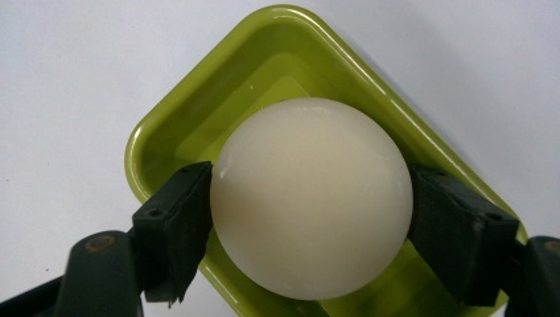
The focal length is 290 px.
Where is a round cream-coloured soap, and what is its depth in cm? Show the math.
Position in the image: (312, 190)
Edges: (210, 198), (411, 198)
Span in pixels = 411 − 210 = 201 px
Real span ≈ 5.3 cm
Distance = focal length × real span ÷ span in pixels = 290 × 5.3 ÷ 201 = 7.6 cm
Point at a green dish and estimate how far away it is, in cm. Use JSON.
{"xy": [283, 58], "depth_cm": 11.9}
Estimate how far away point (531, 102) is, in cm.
12.1
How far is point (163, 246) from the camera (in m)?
0.061
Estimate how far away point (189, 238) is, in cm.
7.2
